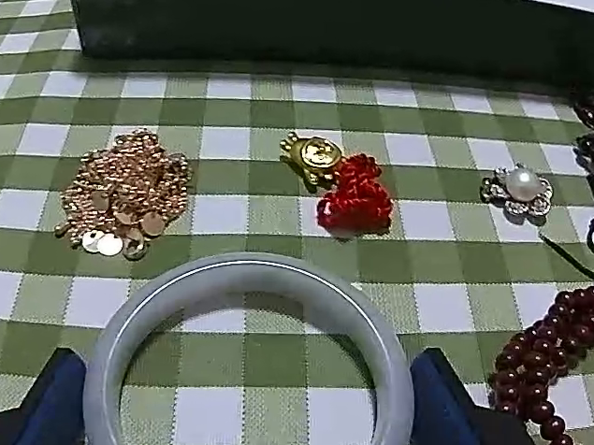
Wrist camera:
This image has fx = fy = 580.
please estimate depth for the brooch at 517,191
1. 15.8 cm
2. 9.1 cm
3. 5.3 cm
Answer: 1
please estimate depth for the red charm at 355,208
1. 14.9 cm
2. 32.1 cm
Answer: 1
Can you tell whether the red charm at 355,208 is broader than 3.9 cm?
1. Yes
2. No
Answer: 2
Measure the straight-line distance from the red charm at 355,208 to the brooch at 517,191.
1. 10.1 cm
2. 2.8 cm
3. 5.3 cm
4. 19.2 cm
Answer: 3
